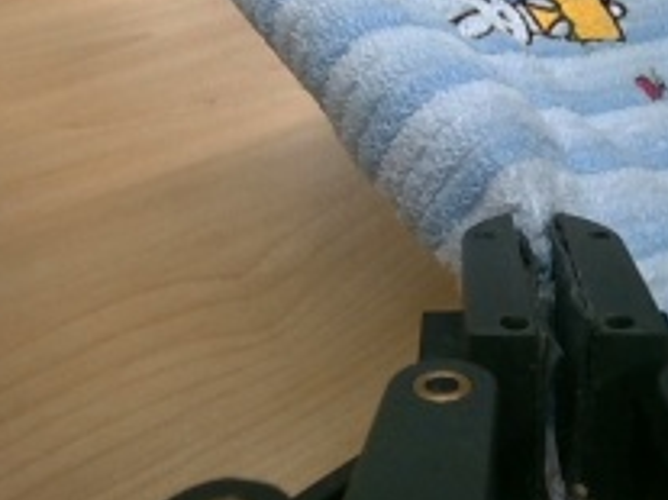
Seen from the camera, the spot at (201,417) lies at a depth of 21.6 centimetres.
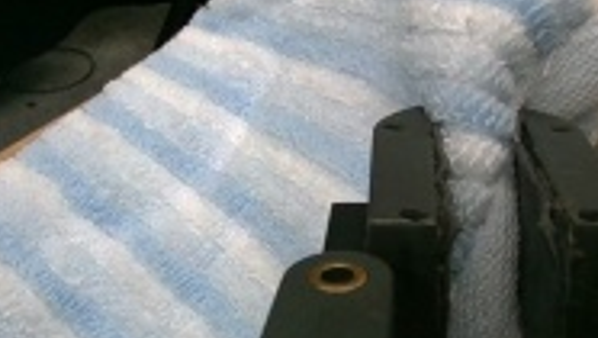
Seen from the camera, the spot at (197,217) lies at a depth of 14.3 centimetres.
